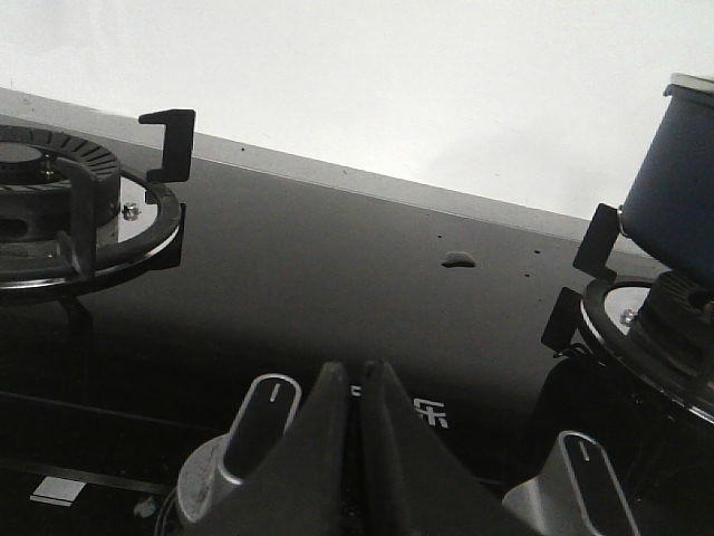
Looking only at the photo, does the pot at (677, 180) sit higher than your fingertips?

yes

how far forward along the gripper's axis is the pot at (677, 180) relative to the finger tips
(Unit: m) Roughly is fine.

0.19

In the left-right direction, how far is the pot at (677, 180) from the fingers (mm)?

172 right

